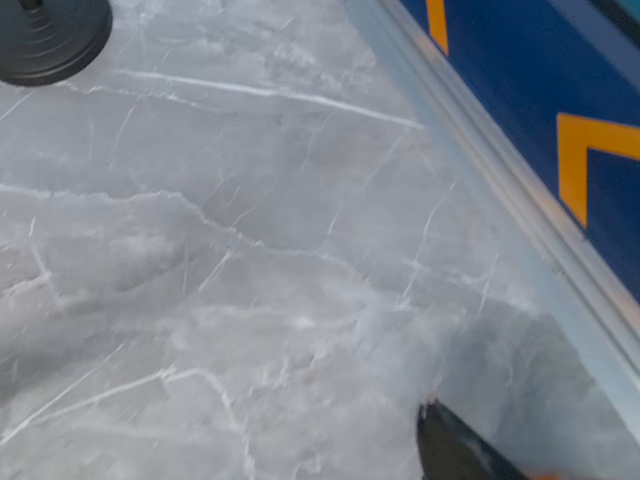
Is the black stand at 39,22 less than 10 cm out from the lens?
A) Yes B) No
B

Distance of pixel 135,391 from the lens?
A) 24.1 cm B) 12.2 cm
A

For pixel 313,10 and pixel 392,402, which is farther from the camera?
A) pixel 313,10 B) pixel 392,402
A

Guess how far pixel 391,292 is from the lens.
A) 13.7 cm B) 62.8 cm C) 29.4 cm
C

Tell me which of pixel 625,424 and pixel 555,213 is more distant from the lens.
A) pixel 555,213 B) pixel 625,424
A

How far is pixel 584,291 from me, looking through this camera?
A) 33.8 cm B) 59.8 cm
A

